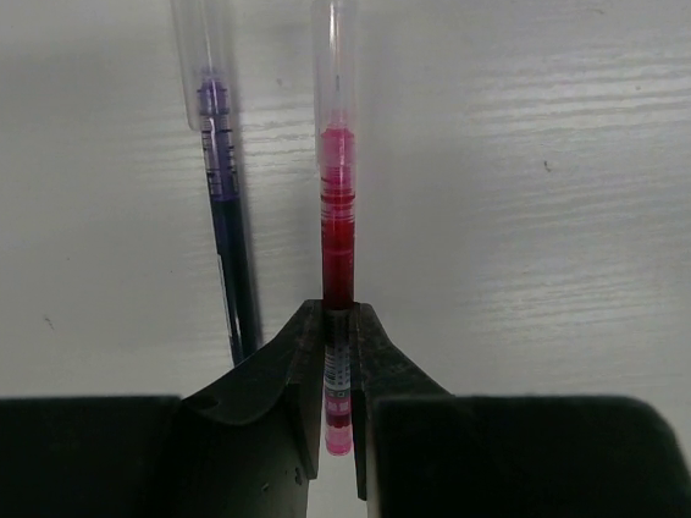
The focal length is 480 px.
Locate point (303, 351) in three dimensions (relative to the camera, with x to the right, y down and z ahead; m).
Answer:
(-0.009, 0.019, 0.101)

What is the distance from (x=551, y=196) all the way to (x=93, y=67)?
0.496ft

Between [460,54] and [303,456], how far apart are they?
0.121 m

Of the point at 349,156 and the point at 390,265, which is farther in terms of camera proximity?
the point at 390,265

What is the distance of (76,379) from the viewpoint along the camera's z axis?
183mm

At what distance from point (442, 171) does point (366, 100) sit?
0.033 m

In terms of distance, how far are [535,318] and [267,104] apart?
0.381ft

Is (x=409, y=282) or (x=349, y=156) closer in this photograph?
(x=349, y=156)

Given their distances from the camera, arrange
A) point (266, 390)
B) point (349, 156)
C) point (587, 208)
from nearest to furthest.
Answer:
point (266, 390)
point (349, 156)
point (587, 208)

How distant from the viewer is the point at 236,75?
0.148 metres

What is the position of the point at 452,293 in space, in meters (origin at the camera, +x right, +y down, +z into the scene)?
(0.037, 0.012, 0.166)

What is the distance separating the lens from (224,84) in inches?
5.88

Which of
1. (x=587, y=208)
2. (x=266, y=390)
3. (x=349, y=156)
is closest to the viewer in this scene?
(x=266, y=390)

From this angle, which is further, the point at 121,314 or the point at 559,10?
the point at 121,314

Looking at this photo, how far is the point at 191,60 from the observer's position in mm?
147

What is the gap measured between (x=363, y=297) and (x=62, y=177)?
10.9cm

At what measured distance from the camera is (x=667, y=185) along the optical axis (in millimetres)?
151

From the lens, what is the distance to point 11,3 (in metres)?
0.145

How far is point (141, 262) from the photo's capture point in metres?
0.168

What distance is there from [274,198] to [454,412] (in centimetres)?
13.3

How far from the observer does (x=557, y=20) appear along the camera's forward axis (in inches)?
5.48

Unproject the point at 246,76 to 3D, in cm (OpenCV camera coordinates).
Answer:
(-3.1, -5.7, 14.8)

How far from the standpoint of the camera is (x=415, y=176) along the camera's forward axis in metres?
0.155
